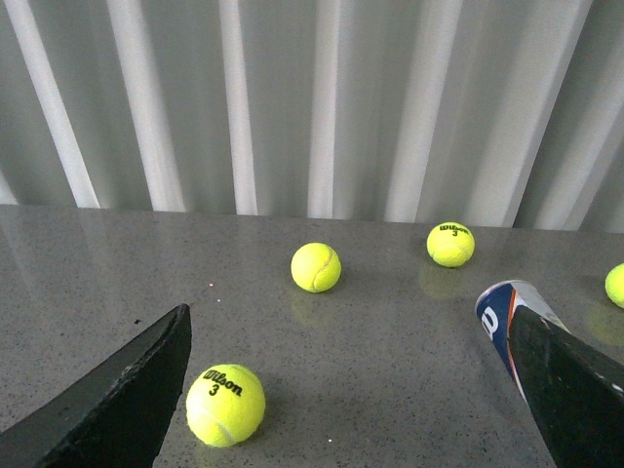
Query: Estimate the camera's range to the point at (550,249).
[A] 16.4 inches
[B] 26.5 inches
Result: [B] 26.5 inches
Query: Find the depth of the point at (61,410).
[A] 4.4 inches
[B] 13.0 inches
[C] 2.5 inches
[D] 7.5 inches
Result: [C] 2.5 inches
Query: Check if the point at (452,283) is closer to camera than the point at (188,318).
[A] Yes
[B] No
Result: [B] No
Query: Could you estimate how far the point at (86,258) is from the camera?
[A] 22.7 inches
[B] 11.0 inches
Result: [A] 22.7 inches
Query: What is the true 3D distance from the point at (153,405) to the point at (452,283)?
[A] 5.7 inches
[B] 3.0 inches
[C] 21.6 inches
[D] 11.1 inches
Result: [C] 21.6 inches
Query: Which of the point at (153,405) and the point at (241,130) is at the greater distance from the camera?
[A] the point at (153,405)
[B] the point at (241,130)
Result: [B] the point at (241,130)
